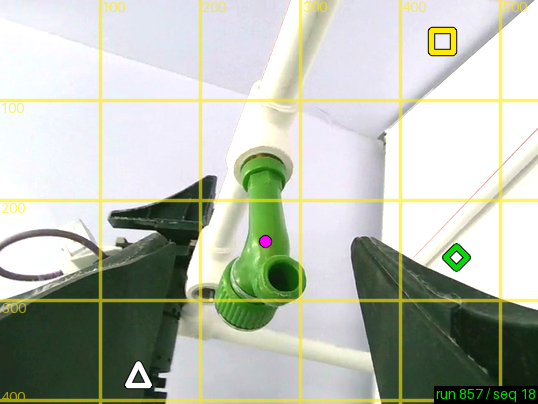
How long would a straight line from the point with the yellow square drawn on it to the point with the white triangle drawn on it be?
72.8 cm
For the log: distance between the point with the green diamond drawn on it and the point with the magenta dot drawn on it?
47.6 cm
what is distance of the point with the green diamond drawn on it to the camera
55.1 cm
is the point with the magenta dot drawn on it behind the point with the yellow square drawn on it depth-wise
nope
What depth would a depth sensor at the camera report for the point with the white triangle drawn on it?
11.0 cm
